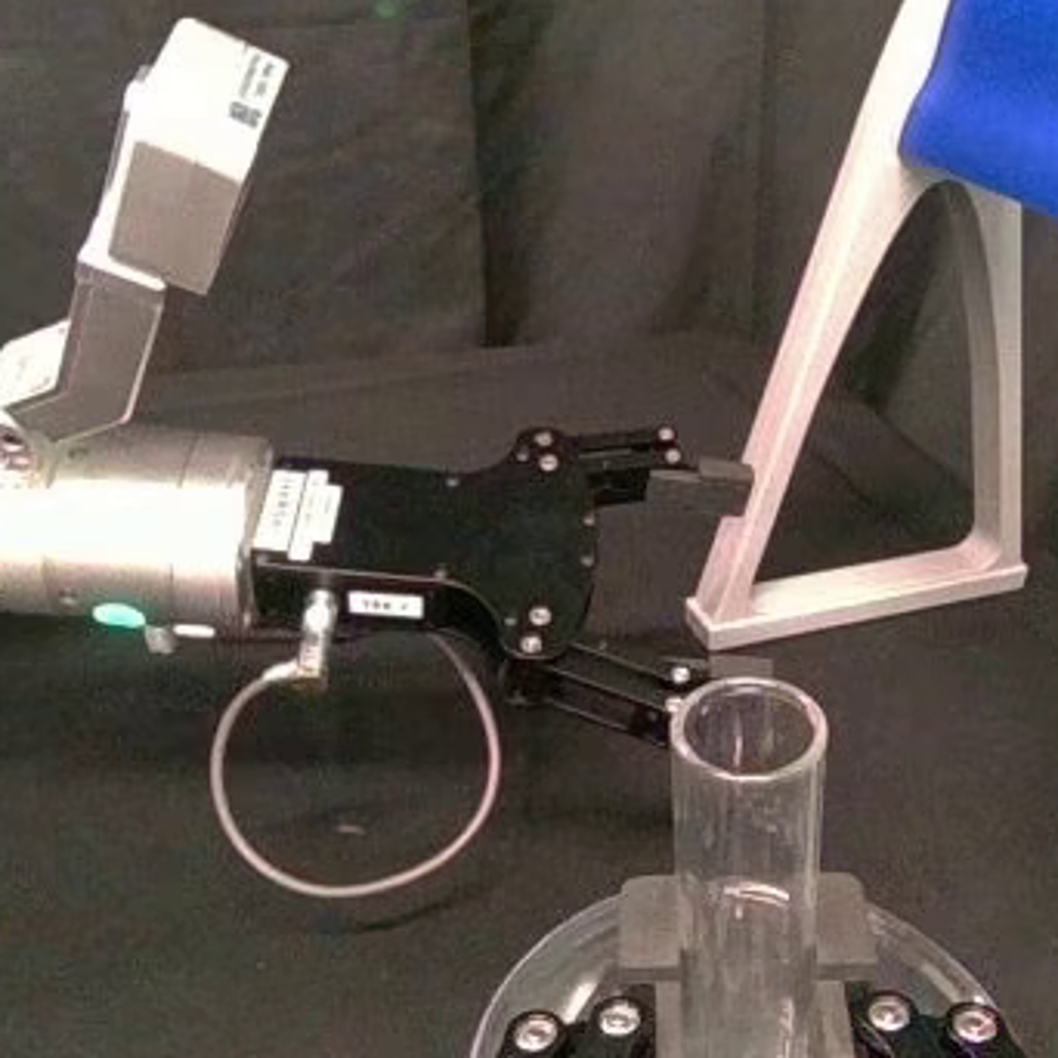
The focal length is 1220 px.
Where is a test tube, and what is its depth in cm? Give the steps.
Pixel: (747, 731)
Endpoints: (682, 920), (815, 920)
Size in pixels = 815 - 682 = 133 px
Actual size ≈ 1.5 cm
Depth = focal length * actual size / size in pixels = 1220 * 1.5 / 133 = 13.8 cm
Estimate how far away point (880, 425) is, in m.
0.724
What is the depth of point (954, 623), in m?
0.551
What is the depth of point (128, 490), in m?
0.330
